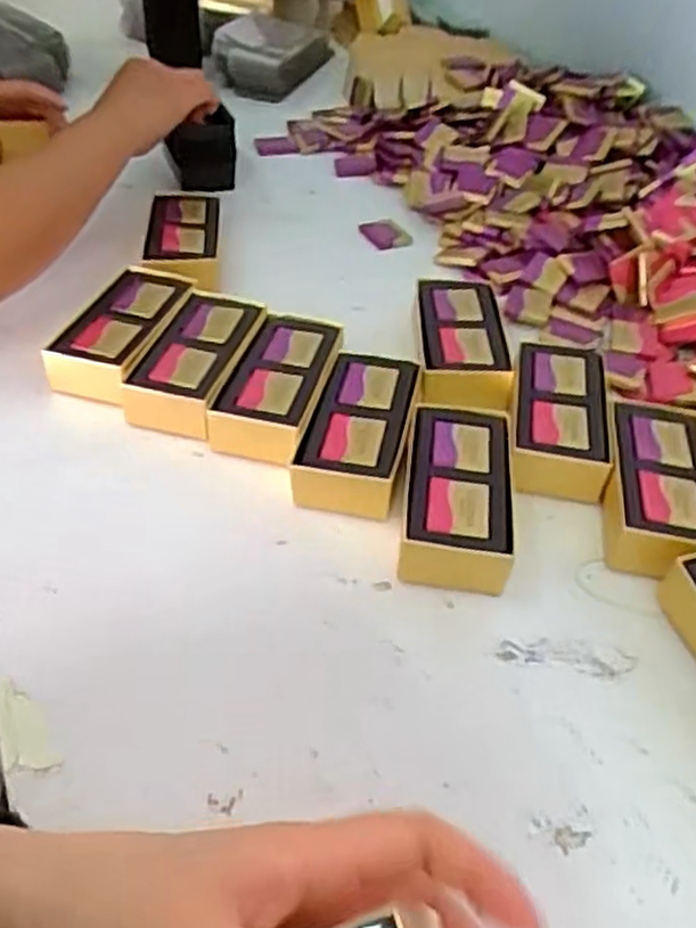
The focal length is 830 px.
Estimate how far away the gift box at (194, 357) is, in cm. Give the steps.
Opposite edges: (220, 295), (155, 431)
Real size ~ 9.7 cm
Size in the image = sqrt((220 - 155)**2 + (431 - 295)**2) = 151 px
Depth = focal length * real size / size in the image = 830 * 9.7 / 151 = 53.3 cm
